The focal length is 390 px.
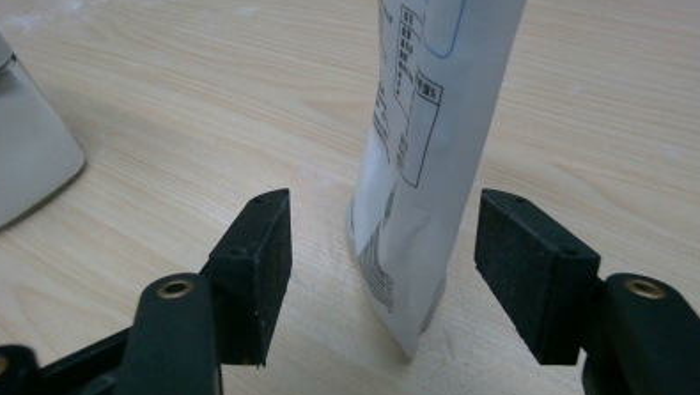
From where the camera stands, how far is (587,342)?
7.1 centimetres

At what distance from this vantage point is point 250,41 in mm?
315

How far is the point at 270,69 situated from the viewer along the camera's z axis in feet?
0.94

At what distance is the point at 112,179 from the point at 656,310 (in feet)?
0.78

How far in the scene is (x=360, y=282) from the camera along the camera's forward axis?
0.17 meters

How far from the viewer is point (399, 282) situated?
0.375 ft

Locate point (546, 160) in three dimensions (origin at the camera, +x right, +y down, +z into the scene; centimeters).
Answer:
(11.4, -2.2, 22.1)

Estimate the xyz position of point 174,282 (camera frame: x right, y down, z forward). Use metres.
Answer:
(-0.030, 0.015, 0.067)

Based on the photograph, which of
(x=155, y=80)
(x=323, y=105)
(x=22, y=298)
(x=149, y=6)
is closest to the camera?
(x=22, y=298)

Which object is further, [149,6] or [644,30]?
[149,6]

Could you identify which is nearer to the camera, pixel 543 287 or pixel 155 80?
pixel 543 287

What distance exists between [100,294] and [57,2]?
14.01 inches

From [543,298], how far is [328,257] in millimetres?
117

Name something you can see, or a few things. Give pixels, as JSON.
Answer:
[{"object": "white pouch", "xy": [420, 149]}]

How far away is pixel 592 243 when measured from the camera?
183 millimetres

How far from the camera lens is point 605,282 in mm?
69

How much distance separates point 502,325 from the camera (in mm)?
159

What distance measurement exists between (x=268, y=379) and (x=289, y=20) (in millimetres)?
300
